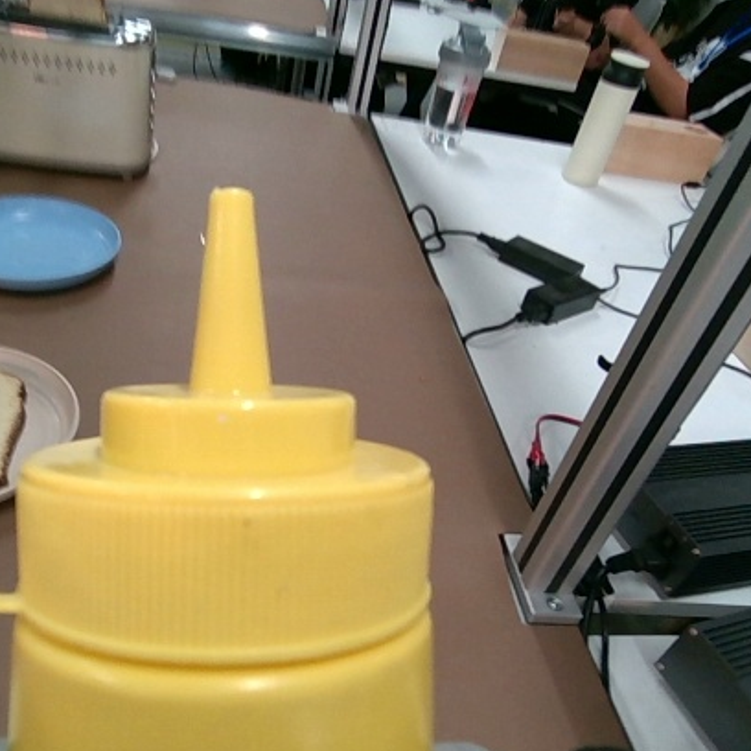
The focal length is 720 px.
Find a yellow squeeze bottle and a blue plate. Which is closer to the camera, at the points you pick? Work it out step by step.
Yellow squeeze bottle: at (221, 674), depth ~ 8.2 cm
Blue plate: at (21, 243), depth ~ 81.0 cm
Depths: 8.2 < 81.0
Answer: yellow squeeze bottle
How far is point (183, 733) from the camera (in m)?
0.081
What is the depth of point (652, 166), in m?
1.378
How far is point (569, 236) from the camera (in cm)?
110.3
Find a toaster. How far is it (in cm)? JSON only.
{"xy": [54, 91], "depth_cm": 89.7}
